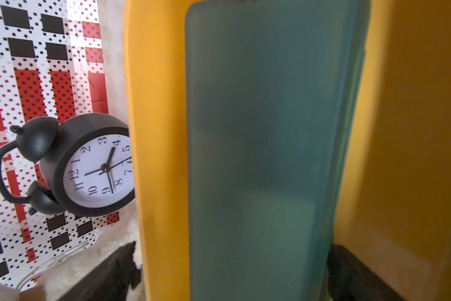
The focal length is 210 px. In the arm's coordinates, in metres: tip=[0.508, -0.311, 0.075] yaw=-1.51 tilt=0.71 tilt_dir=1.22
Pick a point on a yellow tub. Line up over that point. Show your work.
Yellow tub: at (428, 219)
Spot straight below the gripper: (234, 251)
Gap right in the picture ≈ 0.069 m
Gap up in the picture ≈ 0.018 m
Picture right, in the arm's axes = (cos(yaw), sin(yaw)) = (cos(-1.51), sin(-1.51)) = (0.061, -0.998)
Picture up, in the arm's axes = (-sin(yaw), cos(yaw)) = (0.998, 0.061)
Move = gap right * picture right + gap up * picture up = 0.069 * (0.061, -0.998) + 0.018 * (0.998, 0.061) = (0.022, -0.068) m
Target = tip + move = (0.508, -0.311) + (0.022, -0.068) = (0.530, -0.379) m
Distance to move = sqrt(0.022^2 + (-0.068)^2) = 0.071 m
Lined up before moving (within 0.02 m)? 0.071 >= 0.02, so no
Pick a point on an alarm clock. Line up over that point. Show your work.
Alarm clock: at (81, 151)
Spot straight below the gripper: (234, 251)
Gap right in the picture ≈ -0.154 m
Gap up in the picture ≈ 0.023 m
Picture right, in the arm's axes = (cos(yaw), sin(yaw)) = (cos(-1.51), sin(-1.51)) = (0.061, -0.998)
Picture up, in the arm's axes = (-sin(yaw), cos(yaw)) = (0.998, 0.061)
Move = gap right * picture right + gap up * picture up = -0.154 * (0.061, -0.998) + 0.023 * (0.998, 0.061) = (0.014, 0.155) m
Target = tip + move = (0.508, -0.311) + (0.014, 0.155) = (0.522, -0.156) m
Distance to move = sqrt(0.014^2 + 0.155^2) = 0.156 m
Lined up before moving (within 0.02 m)? 0.156 >= 0.02, so no
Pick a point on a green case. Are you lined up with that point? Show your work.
Green case: at (276, 39)
Spot straight below the gripper: (234, 251)
Gap right in the picture ≈ 0.019 m
Gap up in the picture ≈ 0.085 m
Picture right, in the arm's axes = (cos(yaw), sin(yaw)) = (cos(-1.51), sin(-1.51)) = (0.061, -0.998)
Picture up, in the arm's axes = (-sin(yaw), cos(yaw)) = (0.998, 0.061)
Move = gap right * picture right + gap up * picture up = 0.019 * (0.061, -0.998) + 0.085 * (0.998, 0.061) = (0.086, -0.014) m
Target = tip + move = (0.508, -0.311) + (0.086, -0.014) = (0.594, -0.325) m
Distance to move = sqrt(0.086^2 + (-0.014)^2) = 0.087 m
Lined up (within 0.02 m)? 0.087 >= 0.02, so no
